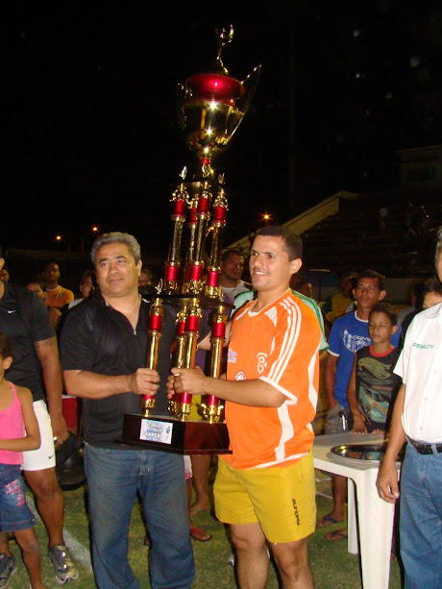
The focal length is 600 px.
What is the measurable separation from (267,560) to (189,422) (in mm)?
933

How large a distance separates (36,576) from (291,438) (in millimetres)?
2027

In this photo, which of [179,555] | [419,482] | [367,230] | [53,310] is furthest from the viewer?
[367,230]

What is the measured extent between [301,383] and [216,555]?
7.49 feet

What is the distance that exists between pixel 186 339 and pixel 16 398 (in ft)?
4.39

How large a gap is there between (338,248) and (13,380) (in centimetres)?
2457

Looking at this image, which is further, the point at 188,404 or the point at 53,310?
the point at 53,310

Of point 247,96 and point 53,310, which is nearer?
point 247,96

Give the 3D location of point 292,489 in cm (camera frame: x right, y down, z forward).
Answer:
(35, 94, 286)

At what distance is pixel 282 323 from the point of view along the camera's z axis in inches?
113

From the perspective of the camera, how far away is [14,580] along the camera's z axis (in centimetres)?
405

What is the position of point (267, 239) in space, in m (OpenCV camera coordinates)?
(0.23, -0.27, 2.99)

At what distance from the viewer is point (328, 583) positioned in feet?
13.2

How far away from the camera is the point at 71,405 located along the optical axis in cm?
700

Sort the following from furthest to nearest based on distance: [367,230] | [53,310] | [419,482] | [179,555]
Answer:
[367,230] > [53,310] > [179,555] > [419,482]

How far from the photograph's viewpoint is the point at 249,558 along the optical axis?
3.16 metres

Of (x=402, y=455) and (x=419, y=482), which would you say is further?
(x=402, y=455)

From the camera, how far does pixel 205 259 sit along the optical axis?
364 cm

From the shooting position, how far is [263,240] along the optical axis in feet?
9.85

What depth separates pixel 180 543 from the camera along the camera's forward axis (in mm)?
3466

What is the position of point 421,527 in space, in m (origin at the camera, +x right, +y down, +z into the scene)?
(1.00, 1.17, 2.96)

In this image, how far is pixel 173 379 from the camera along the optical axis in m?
2.90

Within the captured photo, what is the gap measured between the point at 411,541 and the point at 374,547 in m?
0.39
